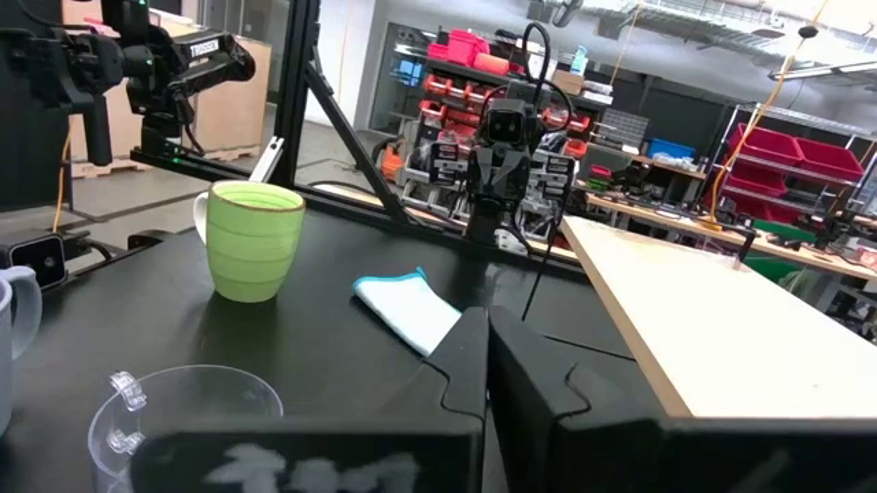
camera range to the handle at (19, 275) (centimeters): 25.6
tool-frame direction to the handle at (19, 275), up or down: down
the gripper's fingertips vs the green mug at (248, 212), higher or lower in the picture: lower
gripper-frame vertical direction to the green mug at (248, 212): down
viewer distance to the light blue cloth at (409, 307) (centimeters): 50.4
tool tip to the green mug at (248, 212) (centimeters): 35.5
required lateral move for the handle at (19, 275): left
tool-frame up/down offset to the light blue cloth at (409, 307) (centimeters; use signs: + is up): -18.9
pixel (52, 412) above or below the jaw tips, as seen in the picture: below
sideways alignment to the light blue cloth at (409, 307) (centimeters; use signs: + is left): 5.1
